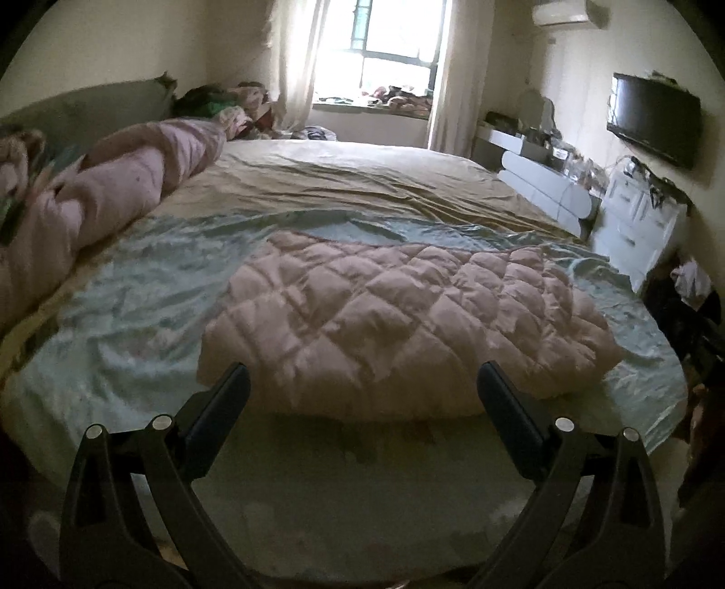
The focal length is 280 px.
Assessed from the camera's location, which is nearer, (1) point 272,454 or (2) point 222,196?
(1) point 272,454

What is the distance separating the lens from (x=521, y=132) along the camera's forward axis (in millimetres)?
2195

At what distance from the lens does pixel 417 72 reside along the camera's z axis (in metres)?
2.598

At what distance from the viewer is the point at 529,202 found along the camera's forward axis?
1.037 m

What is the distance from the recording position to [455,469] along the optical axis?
0.805 ft

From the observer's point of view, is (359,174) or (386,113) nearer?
(359,174)

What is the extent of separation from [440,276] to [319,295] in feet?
0.568

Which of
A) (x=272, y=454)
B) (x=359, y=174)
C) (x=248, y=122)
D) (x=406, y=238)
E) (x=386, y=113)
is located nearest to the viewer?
(x=272, y=454)

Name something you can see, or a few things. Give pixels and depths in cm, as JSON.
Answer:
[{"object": "rumpled beige sheet", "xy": [353, 181], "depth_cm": 94.0}, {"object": "pink quilted garment", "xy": [398, 326], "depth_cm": 27.5}, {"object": "pale blue-green sheet", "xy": [136, 308], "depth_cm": 37.6}]

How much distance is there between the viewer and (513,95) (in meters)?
2.173

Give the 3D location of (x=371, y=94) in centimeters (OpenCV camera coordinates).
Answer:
(10.6, -207.8, 248.0)

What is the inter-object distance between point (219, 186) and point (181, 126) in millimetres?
357

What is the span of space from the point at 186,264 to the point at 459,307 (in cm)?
51.4

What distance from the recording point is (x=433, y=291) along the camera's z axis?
0.334m

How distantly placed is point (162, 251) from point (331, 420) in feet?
1.767

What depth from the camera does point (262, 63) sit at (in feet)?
6.325

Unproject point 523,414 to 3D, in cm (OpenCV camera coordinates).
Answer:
(5.2, 4.1, 7.3)

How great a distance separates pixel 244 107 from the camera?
1676 millimetres
